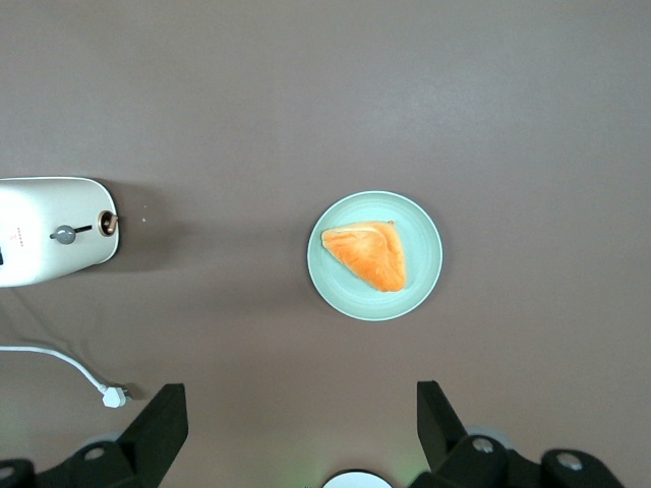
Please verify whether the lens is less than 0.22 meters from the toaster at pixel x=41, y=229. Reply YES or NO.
NO.
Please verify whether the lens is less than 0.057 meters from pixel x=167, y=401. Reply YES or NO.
NO.
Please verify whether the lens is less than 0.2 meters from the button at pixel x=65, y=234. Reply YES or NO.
NO.
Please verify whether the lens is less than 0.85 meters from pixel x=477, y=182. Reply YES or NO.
YES.
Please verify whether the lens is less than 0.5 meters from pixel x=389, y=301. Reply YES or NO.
NO.
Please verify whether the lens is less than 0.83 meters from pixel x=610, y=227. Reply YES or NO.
YES.
